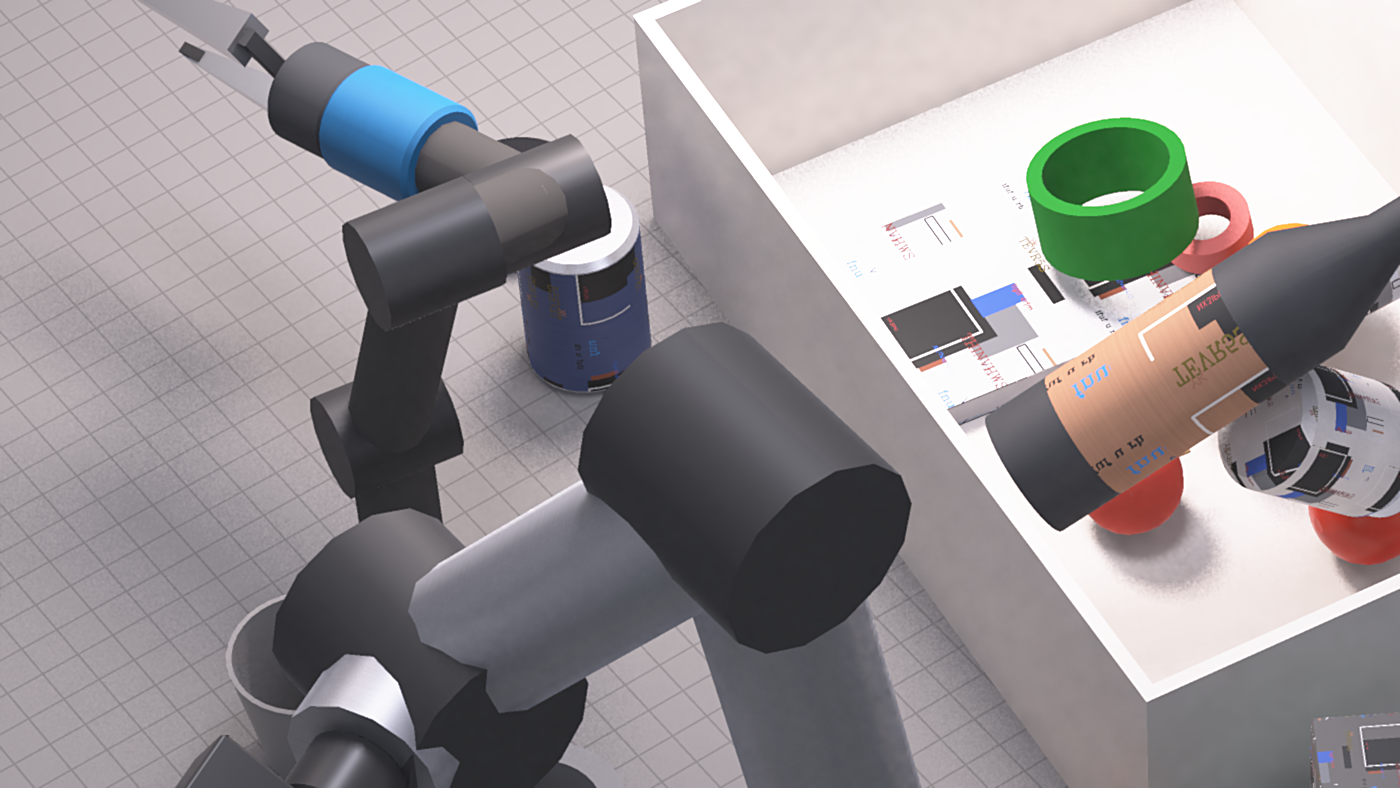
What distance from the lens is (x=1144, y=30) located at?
404.7 centimetres

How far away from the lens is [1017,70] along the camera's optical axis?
402.7 cm

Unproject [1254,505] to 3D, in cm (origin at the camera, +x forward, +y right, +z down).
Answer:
(378.2, 31.8, 6.4)

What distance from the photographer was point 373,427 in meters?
3.587

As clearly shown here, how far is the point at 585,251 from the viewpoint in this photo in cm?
380.3

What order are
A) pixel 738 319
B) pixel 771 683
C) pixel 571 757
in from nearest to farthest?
pixel 771 683 → pixel 571 757 → pixel 738 319

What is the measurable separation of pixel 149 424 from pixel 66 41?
0.333 metres

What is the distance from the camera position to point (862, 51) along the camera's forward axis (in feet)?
12.953

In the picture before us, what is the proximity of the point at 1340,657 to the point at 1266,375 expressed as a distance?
0.158 metres

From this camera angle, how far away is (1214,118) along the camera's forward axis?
399.3 centimetres

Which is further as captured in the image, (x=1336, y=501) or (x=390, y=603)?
(x=1336, y=501)

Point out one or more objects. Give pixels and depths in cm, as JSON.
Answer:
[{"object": "jar", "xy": [1321, 444], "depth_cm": 359.6}]

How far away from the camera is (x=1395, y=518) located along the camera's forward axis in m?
3.702

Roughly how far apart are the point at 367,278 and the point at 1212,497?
62.1 centimetres

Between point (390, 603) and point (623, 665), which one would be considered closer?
point (390, 603)

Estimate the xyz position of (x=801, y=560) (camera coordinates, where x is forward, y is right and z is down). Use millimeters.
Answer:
(3070, 47, 78)

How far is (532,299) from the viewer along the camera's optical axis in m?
3.831

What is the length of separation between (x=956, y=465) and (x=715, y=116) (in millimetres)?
293
